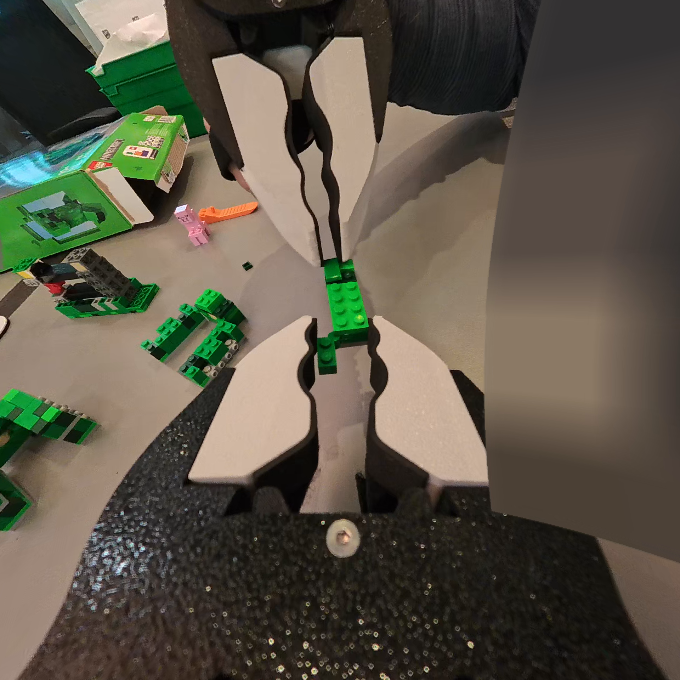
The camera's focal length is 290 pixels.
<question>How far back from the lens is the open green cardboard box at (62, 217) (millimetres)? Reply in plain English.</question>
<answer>In this image, the depth of the open green cardboard box at (62, 217) is roughly 354 mm.</answer>
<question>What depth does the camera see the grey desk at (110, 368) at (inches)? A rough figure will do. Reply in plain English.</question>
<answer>From where the picture was taken, the grey desk at (110, 368) is about 9 in away.</answer>
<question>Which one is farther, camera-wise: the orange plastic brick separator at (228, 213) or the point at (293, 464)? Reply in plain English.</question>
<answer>Between the orange plastic brick separator at (228, 213) and the point at (293, 464), the object deeper in the scene is the orange plastic brick separator at (228, 213).</answer>
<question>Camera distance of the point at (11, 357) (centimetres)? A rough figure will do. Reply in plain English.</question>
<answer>From where the picture was taken, the point at (11, 357) is about 28 cm away.</answer>
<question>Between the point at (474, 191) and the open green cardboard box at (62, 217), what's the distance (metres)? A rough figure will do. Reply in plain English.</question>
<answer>The distance from the point at (474, 191) to the open green cardboard box at (62, 217) is 0.48 m.</answer>
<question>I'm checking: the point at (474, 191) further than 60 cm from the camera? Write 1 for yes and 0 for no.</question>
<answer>0</answer>
